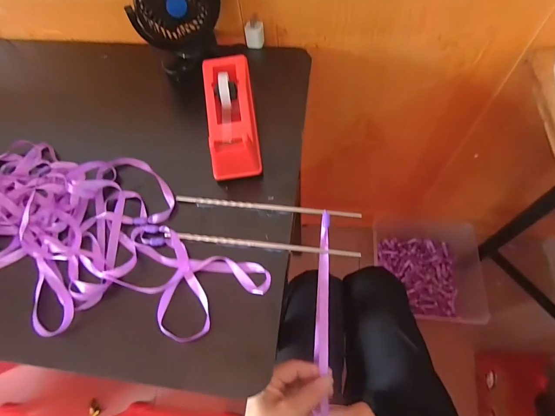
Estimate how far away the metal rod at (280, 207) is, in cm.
39.4
